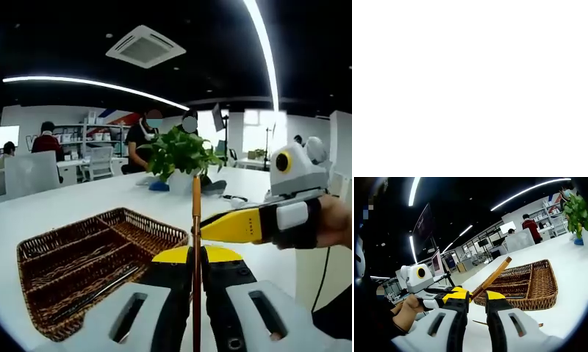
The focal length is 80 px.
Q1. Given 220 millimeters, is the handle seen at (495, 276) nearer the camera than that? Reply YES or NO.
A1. YES.

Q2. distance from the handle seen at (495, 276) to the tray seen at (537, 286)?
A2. 252 millimeters.

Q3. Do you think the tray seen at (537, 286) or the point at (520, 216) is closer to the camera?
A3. The tray seen at (537, 286).

